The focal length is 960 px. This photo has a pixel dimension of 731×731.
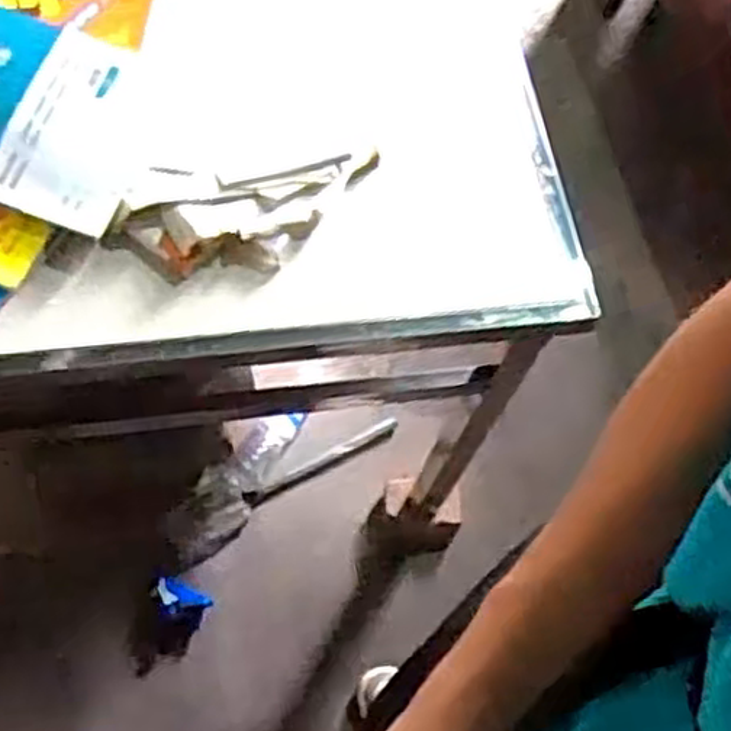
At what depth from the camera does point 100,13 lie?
92.7 cm

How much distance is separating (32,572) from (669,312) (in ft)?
3.431

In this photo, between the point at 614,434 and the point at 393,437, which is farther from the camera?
the point at 393,437

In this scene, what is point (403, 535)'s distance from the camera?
1.360 m

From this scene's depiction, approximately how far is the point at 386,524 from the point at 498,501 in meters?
0.189

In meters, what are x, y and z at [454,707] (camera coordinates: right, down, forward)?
(0.039, 0.149, 0.412)

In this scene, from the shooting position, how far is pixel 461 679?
1.351ft

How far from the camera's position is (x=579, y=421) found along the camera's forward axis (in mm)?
1478

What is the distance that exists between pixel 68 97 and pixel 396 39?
1332 mm

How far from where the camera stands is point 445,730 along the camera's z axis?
1.345 ft

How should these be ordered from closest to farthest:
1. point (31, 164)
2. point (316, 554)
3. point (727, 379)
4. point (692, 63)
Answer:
point (727, 379), point (31, 164), point (316, 554), point (692, 63)

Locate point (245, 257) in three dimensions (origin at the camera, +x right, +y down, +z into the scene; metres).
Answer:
(-0.106, -0.094, 0.860)

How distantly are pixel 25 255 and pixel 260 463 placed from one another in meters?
0.633

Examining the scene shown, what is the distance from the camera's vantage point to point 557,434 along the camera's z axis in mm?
1474

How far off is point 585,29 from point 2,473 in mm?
1325

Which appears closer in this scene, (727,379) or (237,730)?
(727,379)

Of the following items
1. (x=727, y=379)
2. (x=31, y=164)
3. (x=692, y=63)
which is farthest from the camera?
(x=692, y=63)

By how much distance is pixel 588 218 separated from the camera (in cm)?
172.4

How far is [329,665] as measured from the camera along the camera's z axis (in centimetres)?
131.5

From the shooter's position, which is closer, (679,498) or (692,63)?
(679,498)

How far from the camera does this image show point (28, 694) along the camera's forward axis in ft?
4.017

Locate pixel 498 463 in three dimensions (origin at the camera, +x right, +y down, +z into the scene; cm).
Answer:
(19.8, 14.9, 144.7)

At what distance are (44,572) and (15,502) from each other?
0.323ft
